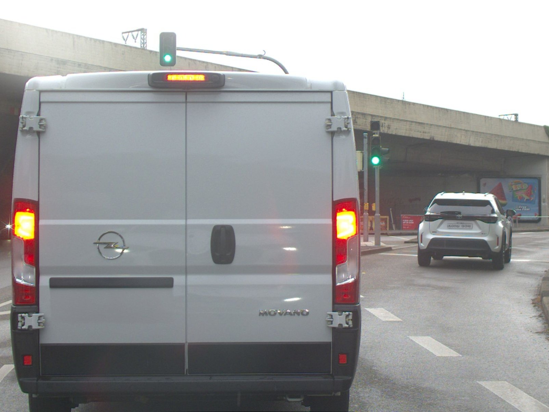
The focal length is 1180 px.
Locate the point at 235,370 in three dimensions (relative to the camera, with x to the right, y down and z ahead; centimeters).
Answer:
(-22, 93, 669)

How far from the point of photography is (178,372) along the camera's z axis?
664 cm

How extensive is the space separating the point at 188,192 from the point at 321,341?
3.68 feet

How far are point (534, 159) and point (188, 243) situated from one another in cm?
6753

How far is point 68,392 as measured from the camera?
21.5 feet

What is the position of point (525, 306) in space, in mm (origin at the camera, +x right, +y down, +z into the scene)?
(3497, 1385, 16431)

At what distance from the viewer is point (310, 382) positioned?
6.67 meters

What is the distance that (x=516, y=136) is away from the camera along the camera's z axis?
66759mm

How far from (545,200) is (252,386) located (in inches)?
2652

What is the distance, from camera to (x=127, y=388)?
21.6ft

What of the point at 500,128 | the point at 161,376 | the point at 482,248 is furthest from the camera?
the point at 500,128

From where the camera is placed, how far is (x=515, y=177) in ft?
236

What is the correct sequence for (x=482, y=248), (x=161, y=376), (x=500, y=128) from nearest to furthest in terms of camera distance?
(x=161, y=376) < (x=482, y=248) < (x=500, y=128)

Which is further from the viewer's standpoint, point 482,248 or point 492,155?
point 492,155

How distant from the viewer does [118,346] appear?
6.65 meters

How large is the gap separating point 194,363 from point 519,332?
716cm

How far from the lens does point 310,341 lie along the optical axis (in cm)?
674

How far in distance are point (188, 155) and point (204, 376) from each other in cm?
125

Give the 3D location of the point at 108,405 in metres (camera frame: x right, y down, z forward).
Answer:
(-1.05, 1.25, 7.39)

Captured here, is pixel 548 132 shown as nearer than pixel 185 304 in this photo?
No

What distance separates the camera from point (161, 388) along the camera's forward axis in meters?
6.65

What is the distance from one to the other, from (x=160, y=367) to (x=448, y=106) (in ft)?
182

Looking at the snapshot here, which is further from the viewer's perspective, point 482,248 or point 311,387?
point 482,248
